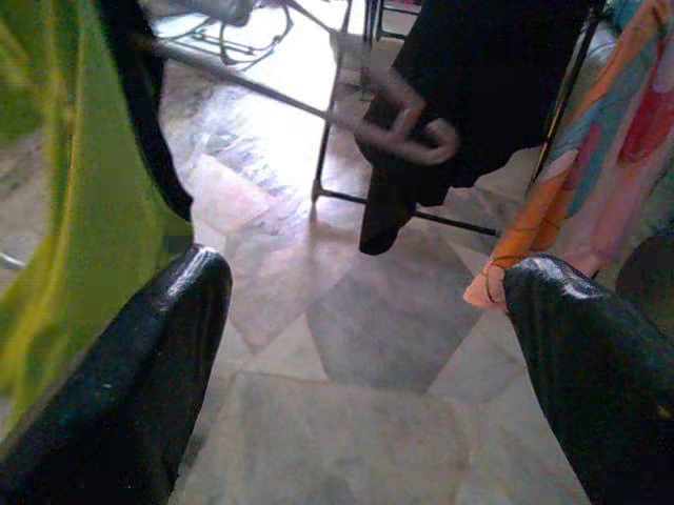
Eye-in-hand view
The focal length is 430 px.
Is point (632, 190) out past 0.3 metres from the camera?
Yes
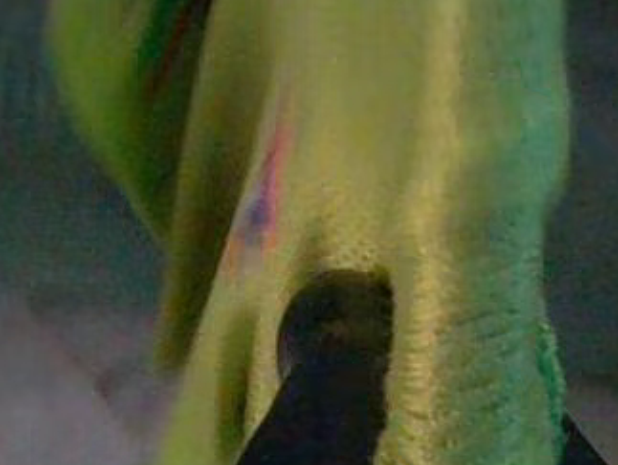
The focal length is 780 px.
Is the green cloth @ (460, 442) out past 0.09 metres from the camera?
No
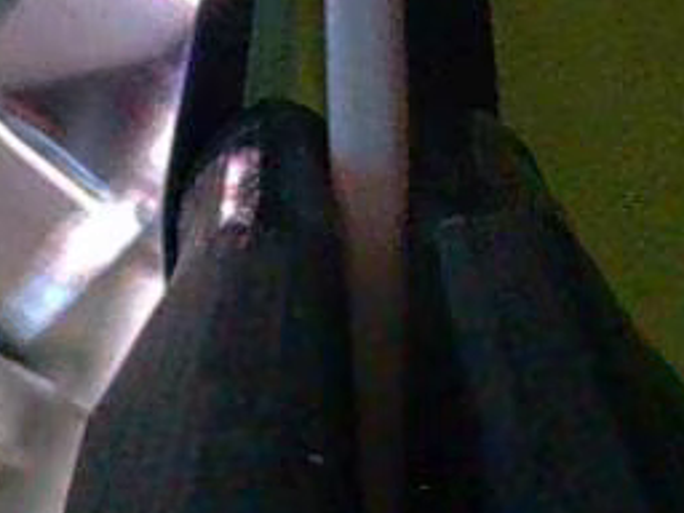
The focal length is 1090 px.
Is point (257, 239) out past 0.1 metres from the camera?
No
